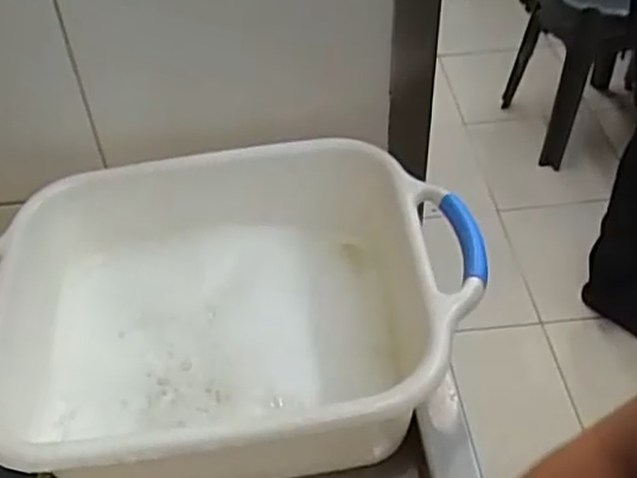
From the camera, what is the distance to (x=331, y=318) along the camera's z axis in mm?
718

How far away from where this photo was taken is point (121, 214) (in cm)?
72.9

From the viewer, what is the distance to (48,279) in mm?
688

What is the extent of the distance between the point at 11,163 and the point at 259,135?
26.4 centimetres

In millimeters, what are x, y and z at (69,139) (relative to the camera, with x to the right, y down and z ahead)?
(-255, -102, 746)

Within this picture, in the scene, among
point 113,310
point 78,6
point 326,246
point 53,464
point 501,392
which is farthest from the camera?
point 501,392

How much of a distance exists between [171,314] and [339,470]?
220mm

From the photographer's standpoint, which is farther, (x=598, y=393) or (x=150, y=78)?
(x=598, y=393)

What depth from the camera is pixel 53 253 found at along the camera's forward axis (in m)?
0.69

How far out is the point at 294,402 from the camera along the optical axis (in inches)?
25.19

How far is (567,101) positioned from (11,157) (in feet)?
6.23

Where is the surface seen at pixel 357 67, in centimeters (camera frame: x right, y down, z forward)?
(3.4, -15.4, 66.9)

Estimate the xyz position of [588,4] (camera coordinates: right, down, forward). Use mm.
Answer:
(737, -642, 2073)

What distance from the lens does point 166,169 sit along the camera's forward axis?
723 mm

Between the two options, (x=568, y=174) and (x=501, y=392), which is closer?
(x=501, y=392)

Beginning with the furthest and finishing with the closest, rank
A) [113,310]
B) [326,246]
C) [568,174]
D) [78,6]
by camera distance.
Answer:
[568,174]
[326,246]
[113,310]
[78,6]

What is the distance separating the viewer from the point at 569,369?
1752 mm

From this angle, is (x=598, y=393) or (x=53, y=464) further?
(x=598, y=393)

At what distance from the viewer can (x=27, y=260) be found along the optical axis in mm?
680

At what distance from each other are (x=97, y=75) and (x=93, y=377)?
0.28 metres

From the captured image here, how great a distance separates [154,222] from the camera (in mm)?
734

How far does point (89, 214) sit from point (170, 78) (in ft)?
0.50

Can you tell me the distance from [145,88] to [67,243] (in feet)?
0.55
